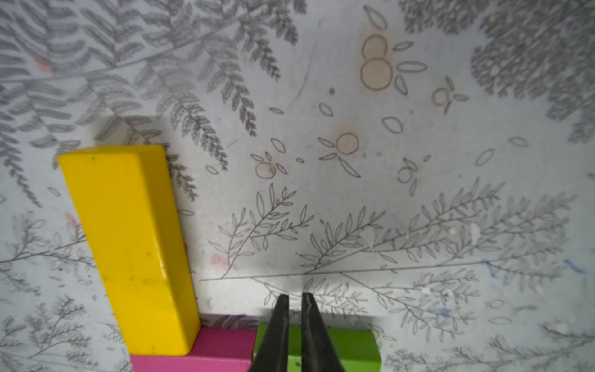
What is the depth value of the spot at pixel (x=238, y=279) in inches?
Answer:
4.0 inches.
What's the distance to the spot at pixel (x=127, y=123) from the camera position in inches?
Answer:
3.2 inches.
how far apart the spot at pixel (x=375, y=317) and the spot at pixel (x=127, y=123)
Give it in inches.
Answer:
5.5 inches.
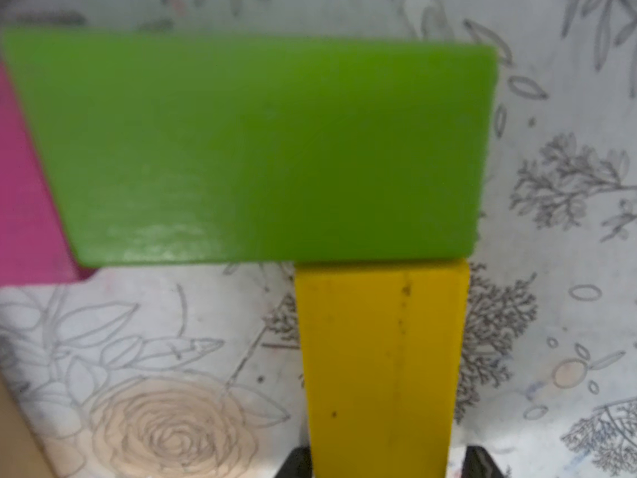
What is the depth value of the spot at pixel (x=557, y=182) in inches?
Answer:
2.7 inches.
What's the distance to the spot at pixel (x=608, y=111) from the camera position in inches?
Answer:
2.4 inches.
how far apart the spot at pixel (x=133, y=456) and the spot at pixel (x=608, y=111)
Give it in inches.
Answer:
5.0 inches.
